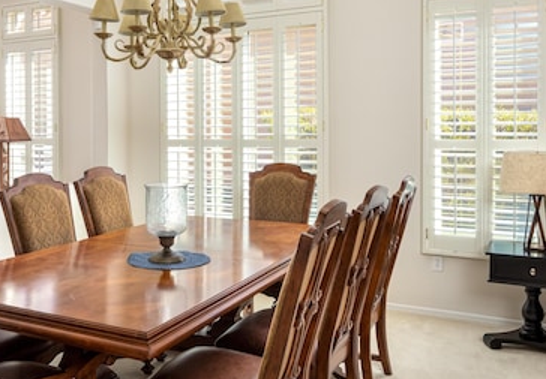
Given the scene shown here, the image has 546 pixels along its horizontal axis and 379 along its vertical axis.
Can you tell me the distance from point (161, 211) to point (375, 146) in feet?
8.48

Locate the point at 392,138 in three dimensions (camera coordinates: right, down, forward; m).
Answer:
(0.85, -0.36, 4.74)

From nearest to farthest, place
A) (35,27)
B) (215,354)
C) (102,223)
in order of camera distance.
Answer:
(215,354) → (102,223) → (35,27)

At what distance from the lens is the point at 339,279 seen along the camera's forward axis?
2.34 meters

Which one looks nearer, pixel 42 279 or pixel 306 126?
pixel 42 279

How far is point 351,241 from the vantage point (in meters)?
2.25

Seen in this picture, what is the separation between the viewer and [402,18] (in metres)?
4.69

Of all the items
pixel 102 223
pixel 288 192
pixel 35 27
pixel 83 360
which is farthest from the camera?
pixel 35 27

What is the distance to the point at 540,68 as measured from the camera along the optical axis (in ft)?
14.1

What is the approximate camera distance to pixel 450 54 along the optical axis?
179 inches

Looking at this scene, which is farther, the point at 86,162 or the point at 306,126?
the point at 86,162

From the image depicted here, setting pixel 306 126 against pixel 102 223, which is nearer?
pixel 102 223

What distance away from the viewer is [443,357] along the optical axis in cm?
378

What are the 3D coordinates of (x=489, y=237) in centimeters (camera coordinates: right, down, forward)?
(145, 34, 445)

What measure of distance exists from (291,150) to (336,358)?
2.55 metres

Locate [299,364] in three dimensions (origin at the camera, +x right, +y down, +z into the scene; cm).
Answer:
(9, 60, 212)

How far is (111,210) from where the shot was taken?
3.67 meters

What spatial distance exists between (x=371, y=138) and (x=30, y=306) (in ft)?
11.0

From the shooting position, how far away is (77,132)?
6.13m

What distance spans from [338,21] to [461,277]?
2.08m

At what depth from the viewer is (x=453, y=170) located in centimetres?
453

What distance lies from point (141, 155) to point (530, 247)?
3186 millimetres

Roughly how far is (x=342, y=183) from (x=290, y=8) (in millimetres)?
1402
